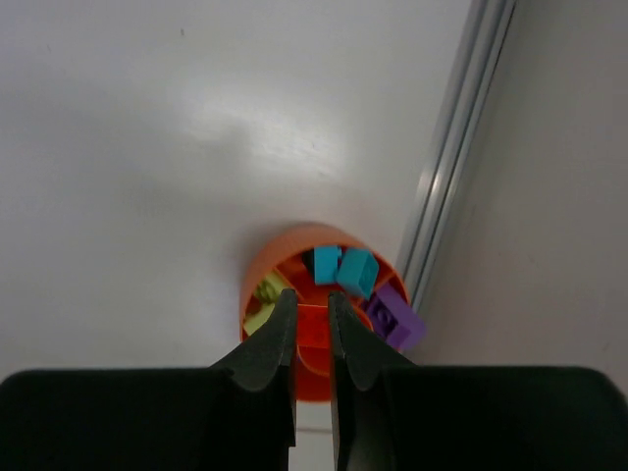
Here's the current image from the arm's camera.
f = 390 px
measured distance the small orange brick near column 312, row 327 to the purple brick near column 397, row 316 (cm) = 19.3
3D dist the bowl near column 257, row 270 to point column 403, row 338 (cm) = 13.5
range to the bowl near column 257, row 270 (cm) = 32.6
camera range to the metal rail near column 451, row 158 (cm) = 42.1
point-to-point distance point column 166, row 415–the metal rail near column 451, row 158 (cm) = 43.3
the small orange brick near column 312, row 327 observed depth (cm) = 14.2
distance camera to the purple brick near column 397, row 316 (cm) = 32.0
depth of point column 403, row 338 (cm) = 32.3
